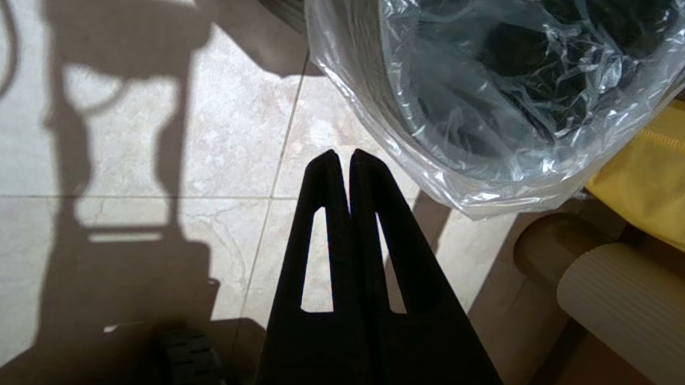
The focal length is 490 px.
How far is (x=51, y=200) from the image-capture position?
456 millimetres

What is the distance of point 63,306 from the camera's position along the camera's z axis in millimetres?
517

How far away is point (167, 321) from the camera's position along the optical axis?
60.0cm

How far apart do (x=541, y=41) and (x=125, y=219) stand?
42.5cm

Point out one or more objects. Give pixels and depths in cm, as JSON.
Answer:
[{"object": "bag", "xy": [496, 63], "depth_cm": 35.3}]

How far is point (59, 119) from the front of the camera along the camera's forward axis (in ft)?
1.393

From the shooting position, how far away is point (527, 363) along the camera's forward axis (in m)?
1.230

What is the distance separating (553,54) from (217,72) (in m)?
0.306

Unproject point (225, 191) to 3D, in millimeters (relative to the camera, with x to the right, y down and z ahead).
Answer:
(-138, -2, 552)

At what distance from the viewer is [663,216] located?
0.721 meters

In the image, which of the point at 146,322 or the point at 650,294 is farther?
the point at 650,294

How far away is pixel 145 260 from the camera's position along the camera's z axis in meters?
0.542

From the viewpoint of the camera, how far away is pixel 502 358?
1143mm

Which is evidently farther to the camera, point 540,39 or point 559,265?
point 559,265

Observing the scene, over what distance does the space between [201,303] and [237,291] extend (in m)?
0.048

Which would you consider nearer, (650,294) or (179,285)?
(179,285)

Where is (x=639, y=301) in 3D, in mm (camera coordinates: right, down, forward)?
(434, 161, 758)

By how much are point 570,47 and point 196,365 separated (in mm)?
481
